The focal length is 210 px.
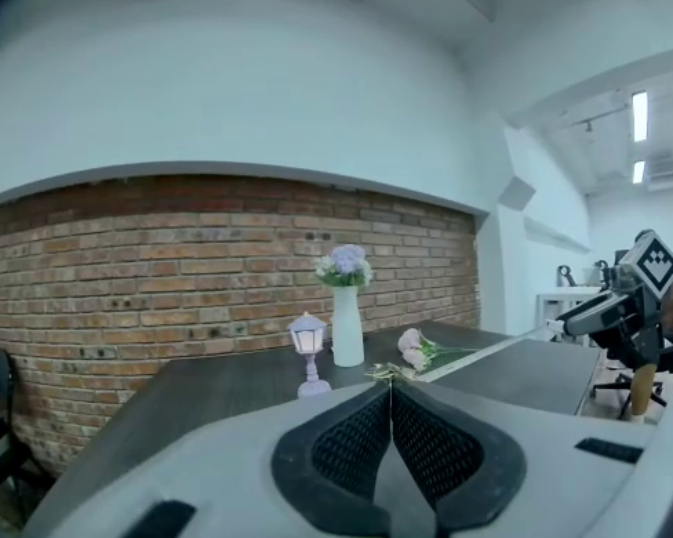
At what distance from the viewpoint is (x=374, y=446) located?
8.1cm

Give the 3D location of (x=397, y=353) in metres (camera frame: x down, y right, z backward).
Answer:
(0.278, 0.193, -0.624)

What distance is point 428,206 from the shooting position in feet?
3.582

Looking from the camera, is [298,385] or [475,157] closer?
[298,385]

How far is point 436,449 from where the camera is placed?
0.060 metres

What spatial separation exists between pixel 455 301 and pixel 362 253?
85.6cm

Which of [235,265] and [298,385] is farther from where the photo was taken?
[235,265]

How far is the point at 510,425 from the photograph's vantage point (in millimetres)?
46

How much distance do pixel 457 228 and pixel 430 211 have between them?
0.786ft

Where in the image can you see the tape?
[480,355]

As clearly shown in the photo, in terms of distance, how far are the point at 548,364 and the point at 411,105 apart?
1.334m

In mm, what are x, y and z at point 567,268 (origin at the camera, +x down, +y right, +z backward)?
(-51, 3168, -1808)

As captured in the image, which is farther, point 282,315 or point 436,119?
point 436,119

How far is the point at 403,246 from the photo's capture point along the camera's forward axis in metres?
1.017

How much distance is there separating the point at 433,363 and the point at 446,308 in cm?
68.8

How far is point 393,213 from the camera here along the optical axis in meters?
1.012

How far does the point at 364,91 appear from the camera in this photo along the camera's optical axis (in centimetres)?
85.3

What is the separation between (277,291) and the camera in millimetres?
816
